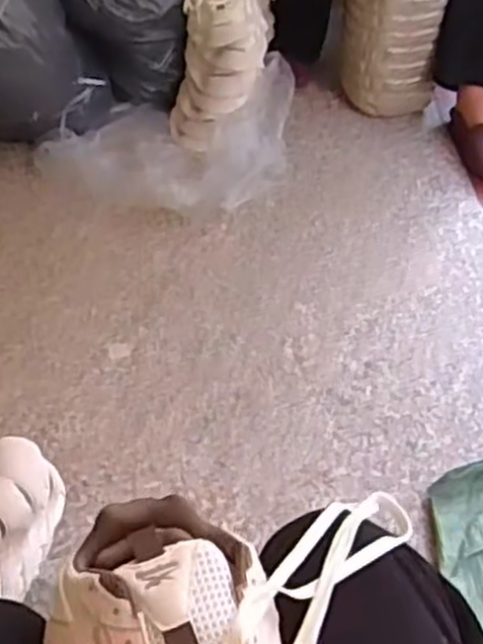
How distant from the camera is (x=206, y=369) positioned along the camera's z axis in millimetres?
1111

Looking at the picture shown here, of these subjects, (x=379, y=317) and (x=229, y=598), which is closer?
(x=229, y=598)

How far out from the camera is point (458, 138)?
59.47 inches

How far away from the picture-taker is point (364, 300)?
1.225 metres

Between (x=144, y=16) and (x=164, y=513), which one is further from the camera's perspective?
(x=144, y=16)

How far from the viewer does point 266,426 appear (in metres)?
1.047

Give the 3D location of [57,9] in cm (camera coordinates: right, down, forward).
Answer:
(-31.7, -53.9, 135.3)

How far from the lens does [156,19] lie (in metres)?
1.424

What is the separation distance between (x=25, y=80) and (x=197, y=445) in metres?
0.704

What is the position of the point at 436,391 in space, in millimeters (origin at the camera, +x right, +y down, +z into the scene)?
(275, 98, 1099)

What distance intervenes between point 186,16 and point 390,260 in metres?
0.599

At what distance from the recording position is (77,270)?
1248mm

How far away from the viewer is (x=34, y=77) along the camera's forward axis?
1.304 metres

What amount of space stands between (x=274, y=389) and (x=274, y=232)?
0.349m

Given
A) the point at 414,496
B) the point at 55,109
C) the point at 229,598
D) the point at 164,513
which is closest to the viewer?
the point at 229,598

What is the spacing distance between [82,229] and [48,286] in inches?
5.43

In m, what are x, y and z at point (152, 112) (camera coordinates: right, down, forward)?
(-0.175, -0.414, 1.545)

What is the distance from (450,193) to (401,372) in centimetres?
46.6

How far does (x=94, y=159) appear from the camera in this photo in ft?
4.636

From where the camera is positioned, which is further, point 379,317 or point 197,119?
point 197,119

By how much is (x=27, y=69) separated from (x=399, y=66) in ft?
2.327

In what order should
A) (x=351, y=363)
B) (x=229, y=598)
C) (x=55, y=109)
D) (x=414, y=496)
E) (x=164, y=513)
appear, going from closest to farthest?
(x=229, y=598) < (x=164, y=513) < (x=414, y=496) < (x=351, y=363) < (x=55, y=109)

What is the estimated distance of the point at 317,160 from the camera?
1489 mm
